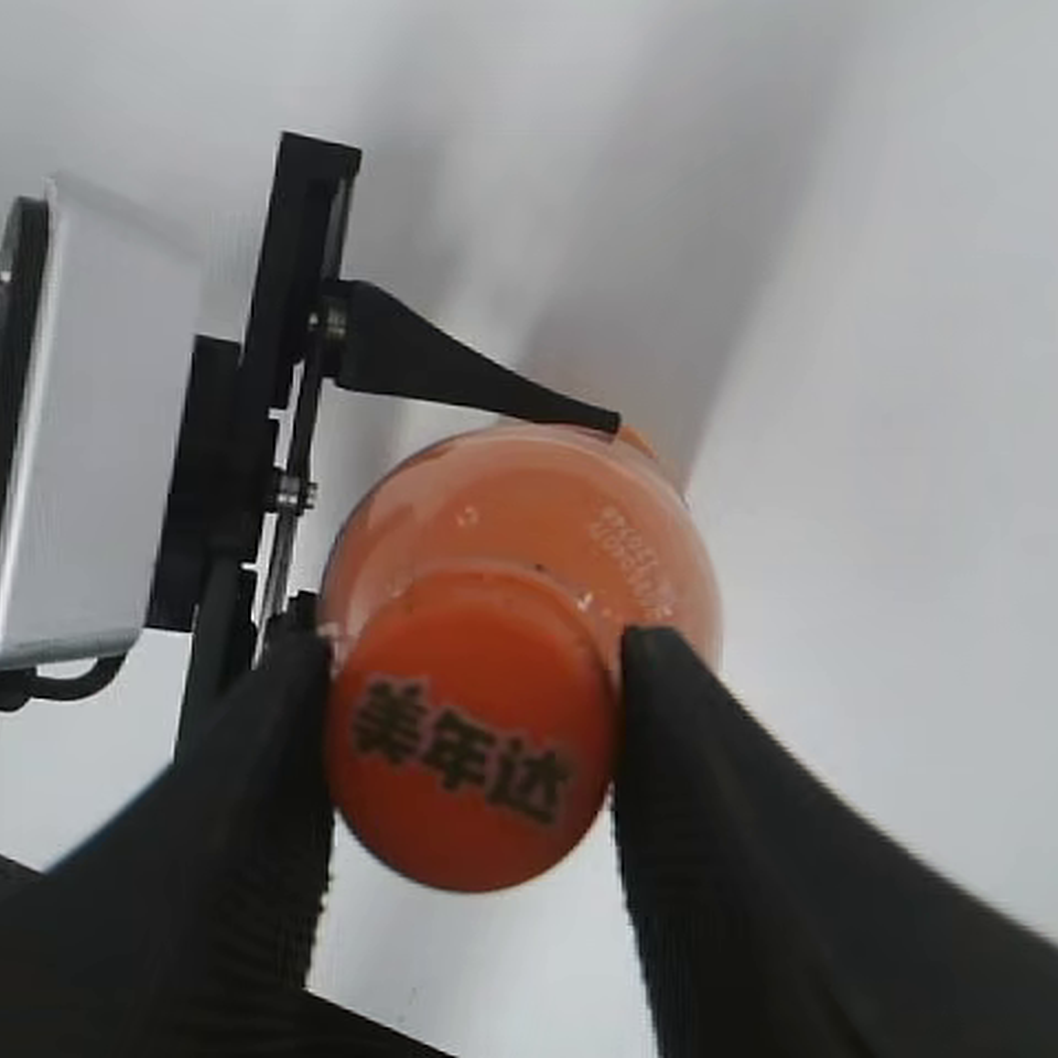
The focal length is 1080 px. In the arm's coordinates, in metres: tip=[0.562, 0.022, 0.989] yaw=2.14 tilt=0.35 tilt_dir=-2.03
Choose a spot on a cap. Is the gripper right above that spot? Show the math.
Cap: at (470, 752)
Spot straight below the gripper: (479, 715)
Gap right in the picture ≈ 0.003 m
Gap up in the picture ≈ 0.003 m
Picture right, in the arm's axes = (cos(yaw), sin(yaw)) = (cos(2.14), sin(2.14)) = (-0.539, 0.842)
Picture up, in the arm's axes = (-sin(yaw), cos(yaw)) = (-0.842, -0.539)
Move = gap right * picture right + gap up * picture up = 0.003 * (-0.539, 0.842) + 0.003 * (-0.842, -0.539) = (-0.004, 0.001) m
Target = tip + move = (0.562, 0.022) + (-0.004, 0.001) = (0.558, 0.023) m
Distance to move = sqrt((-0.004)^2 + 0.001^2) = 0.004 m
Lined up (within 0.02 m)? 0.004 < 0.02, so yes
